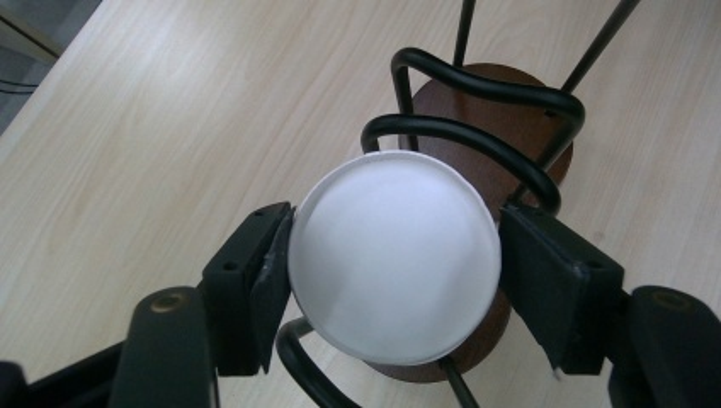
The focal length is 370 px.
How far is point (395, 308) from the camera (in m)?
0.082
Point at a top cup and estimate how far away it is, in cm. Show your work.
Pixel: (393, 250)
Edge pixels: (394, 152), (394, 364)
Apparent size = 364 - 152 = 212 px
Physical size: about 4.8 cm
Distance = focal length * physical size / apparent size = 370 * 4.8 / 212 = 8.4 cm
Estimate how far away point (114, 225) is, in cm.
27.0
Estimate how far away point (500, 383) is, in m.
0.206
